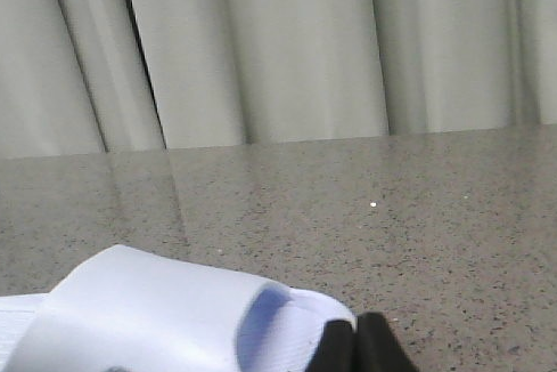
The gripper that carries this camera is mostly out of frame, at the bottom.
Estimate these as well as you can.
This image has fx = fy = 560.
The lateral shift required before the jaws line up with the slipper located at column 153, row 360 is 75 millimeters to the left.
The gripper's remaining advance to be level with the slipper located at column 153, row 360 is 78 millimeters.
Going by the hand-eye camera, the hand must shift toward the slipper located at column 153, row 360 down.
